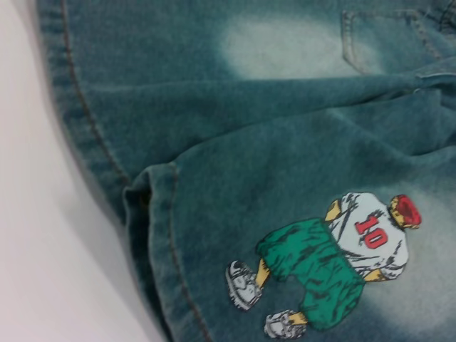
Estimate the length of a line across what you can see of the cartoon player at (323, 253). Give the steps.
Physical size ≈ 5.5 cm
Opposite edges: (299, 222), (358, 298)
Size in pixels = √((358 - 299)² + (298 - 222)²) = 96 px
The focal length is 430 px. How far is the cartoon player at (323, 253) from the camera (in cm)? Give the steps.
Depth = focal length · physical size / size in pixels = 430 · 5.5 / 96 = 24.6 cm
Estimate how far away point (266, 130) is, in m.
0.269
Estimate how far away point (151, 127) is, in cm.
24.8
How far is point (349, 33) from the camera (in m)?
0.393
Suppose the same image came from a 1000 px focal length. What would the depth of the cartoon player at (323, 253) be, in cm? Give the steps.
Depth = focal length · physical size / size in pixels = 1000 · 5.5 / 96 = 57.3 cm
